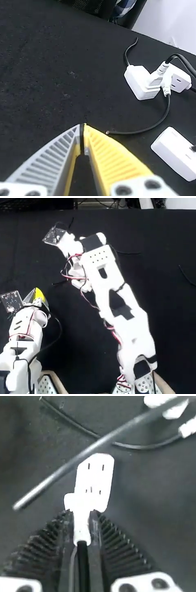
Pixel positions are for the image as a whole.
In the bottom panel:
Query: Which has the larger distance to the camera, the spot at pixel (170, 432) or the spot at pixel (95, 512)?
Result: spot at pixel (170, 432)
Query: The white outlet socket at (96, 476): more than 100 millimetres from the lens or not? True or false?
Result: true
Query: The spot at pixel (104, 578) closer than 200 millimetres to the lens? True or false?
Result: true
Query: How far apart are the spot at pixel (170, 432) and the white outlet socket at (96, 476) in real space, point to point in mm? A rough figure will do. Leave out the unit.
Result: 78
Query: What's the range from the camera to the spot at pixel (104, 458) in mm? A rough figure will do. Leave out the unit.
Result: 170
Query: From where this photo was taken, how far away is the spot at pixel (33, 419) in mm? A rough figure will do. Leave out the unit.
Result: 169
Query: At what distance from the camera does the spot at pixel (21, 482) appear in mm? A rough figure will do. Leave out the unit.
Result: 187
